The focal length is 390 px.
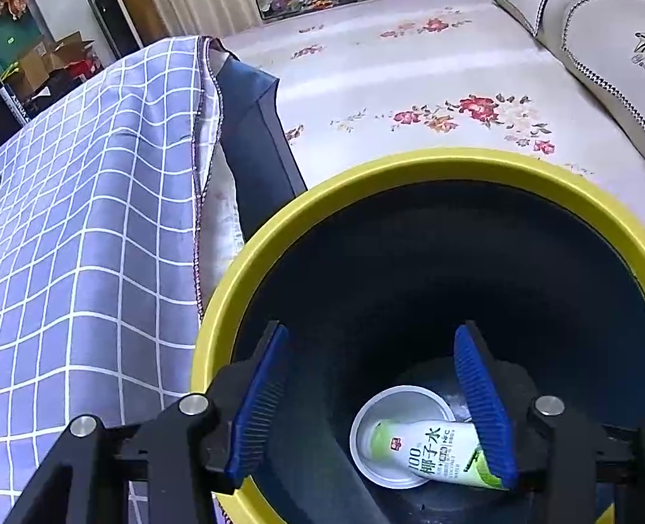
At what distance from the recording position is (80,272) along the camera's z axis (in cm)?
16.9

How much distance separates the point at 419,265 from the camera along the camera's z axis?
0.239 meters

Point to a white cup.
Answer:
(392, 409)

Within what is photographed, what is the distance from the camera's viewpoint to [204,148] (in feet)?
0.906

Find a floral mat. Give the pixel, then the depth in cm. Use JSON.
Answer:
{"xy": [437, 87], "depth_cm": 106.2}

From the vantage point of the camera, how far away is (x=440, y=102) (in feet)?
3.313

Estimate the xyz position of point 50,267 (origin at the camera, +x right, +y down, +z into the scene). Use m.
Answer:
(-0.156, 0.006, 0.181)

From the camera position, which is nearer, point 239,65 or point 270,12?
point 239,65

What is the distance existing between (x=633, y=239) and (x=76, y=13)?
265.3 cm

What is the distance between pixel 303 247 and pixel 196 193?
0.093m

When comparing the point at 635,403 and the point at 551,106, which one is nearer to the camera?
the point at 635,403

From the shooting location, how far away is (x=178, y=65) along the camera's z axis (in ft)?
0.974

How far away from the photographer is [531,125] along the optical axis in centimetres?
85.0

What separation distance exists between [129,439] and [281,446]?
13.0cm

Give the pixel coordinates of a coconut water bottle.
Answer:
(437, 456)

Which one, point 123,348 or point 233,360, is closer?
point 123,348

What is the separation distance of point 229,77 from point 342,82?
97.2 centimetres

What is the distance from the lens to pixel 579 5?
2.484 feet

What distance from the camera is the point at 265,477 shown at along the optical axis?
0.157 meters

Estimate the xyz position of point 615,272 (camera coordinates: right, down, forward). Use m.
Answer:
(0.145, 0.008, 0.154)
